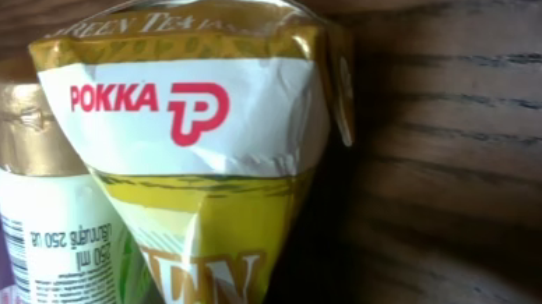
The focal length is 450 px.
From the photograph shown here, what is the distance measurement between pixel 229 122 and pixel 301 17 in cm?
2.1

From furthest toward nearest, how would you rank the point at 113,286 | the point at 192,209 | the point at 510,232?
the point at 113,286
the point at 510,232
the point at 192,209

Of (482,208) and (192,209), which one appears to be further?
(482,208)

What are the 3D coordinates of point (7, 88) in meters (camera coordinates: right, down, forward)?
(-0.064, -0.015, 0.102)

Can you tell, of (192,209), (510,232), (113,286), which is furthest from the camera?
(113,286)

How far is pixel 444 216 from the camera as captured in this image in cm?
10.0

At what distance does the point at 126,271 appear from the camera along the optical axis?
116 mm

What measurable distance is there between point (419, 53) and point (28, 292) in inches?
4.37

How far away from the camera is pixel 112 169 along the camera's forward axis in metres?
0.068

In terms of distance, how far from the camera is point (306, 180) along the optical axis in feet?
0.234

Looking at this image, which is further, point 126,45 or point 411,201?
point 411,201

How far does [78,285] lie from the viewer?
0.111 m

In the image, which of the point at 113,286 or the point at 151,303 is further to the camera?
the point at 113,286

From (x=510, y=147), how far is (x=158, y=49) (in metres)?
0.067

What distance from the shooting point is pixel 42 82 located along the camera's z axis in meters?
0.074

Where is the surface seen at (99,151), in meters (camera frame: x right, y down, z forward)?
(-0.027, 0.000, 0.068)

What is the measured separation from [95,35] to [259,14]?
0.027 m

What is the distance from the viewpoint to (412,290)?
108 millimetres

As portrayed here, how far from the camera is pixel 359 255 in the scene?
0.374 ft

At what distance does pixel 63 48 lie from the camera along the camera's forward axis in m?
0.069

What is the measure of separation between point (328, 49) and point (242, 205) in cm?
2.7

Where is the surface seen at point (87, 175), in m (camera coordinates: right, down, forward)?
(-0.043, 0.006, 0.103)

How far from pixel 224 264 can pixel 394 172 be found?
51 millimetres
